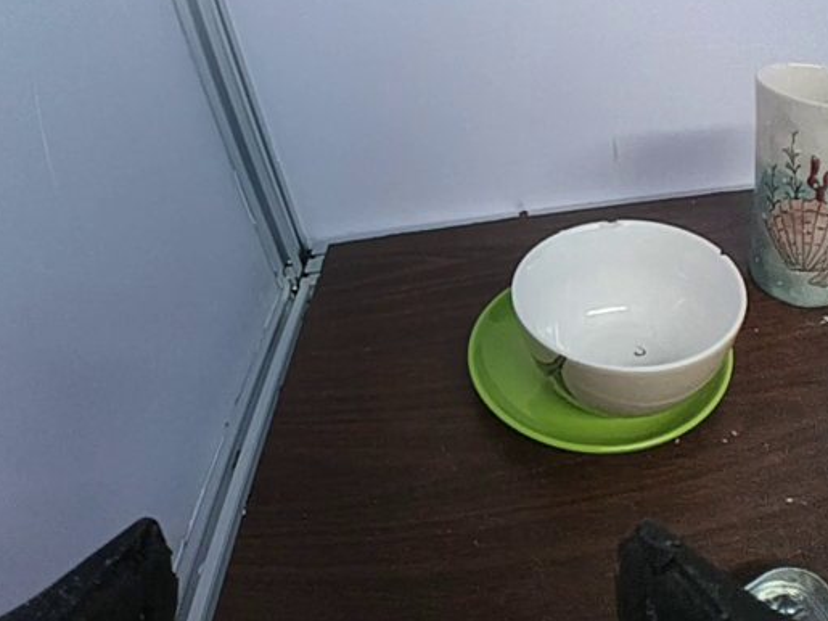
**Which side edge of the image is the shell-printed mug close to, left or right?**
right

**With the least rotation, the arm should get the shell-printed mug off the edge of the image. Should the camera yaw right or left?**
left

